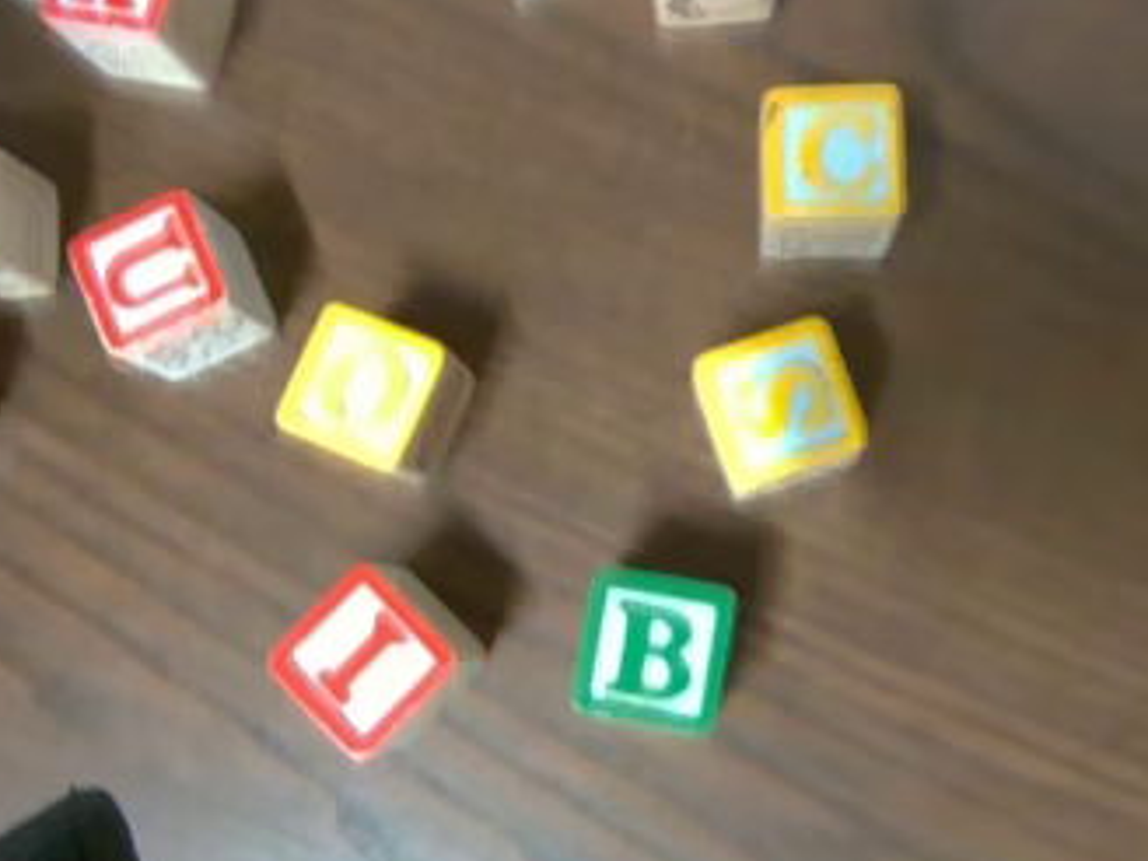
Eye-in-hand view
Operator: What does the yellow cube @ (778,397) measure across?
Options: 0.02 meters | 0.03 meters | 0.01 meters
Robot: 0.03 meters
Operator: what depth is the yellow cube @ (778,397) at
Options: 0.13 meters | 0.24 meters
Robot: 0.24 meters
